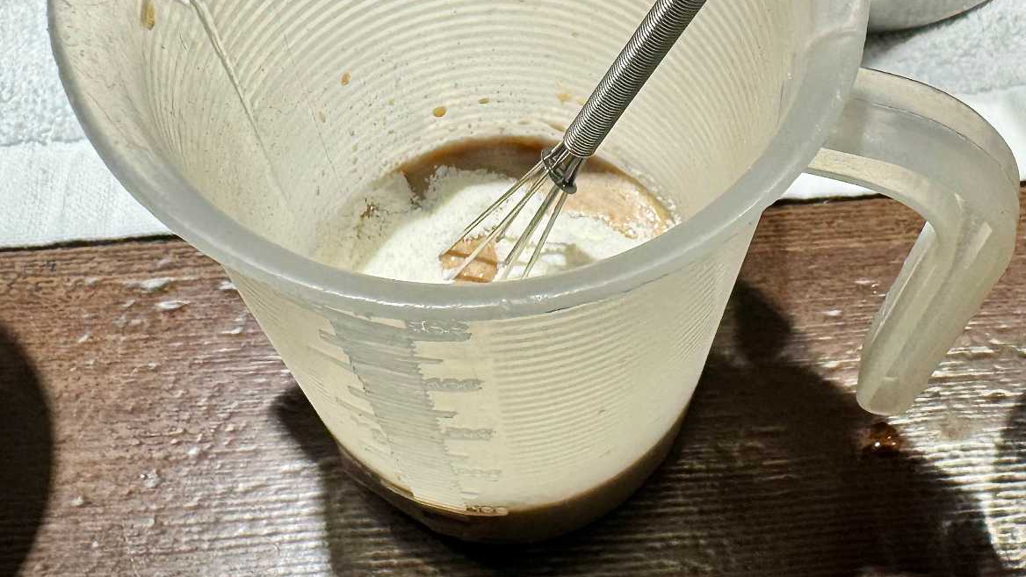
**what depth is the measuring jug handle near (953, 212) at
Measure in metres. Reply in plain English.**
In this image, the depth of the measuring jug handle near (953, 212) is roughly 0.278 metres.

